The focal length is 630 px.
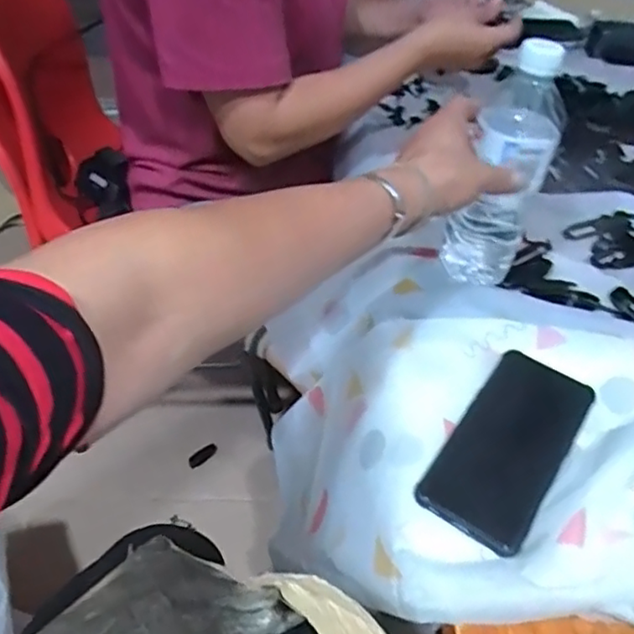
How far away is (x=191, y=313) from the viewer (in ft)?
1.030

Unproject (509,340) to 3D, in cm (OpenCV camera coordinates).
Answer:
(15.8, 1.9, 52.0)

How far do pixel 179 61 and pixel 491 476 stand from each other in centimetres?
46.0

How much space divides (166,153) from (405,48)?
11.82 inches

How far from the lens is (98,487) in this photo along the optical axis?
41.73 inches

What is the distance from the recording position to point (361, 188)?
1.320 ft

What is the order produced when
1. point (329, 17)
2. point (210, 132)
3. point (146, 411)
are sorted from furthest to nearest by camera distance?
point (146, 411)
point (329, 17)
point (210, 132)

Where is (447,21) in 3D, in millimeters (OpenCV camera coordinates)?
(133, -301, 643)

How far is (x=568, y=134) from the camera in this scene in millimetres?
746

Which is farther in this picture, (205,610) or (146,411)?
(146,411)

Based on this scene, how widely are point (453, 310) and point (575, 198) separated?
0.791 ft

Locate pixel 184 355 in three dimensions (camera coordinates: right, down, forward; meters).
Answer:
(-0.066, 0.019, 0.315)

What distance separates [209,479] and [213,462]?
38mm

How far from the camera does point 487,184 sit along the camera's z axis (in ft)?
1.594

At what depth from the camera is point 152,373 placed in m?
0.299

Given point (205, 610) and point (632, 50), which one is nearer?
point (205, 610)

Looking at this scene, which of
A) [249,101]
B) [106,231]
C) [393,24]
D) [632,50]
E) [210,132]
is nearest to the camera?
[106,231]

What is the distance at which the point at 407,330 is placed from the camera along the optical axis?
0.539 metres

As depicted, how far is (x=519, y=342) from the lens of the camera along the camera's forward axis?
51.8 cm

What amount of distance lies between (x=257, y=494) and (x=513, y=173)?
2.377 ft

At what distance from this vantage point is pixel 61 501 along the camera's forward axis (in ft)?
3.416

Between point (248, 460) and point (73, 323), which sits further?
point (248, 460)

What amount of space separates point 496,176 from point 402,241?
5.55 inches
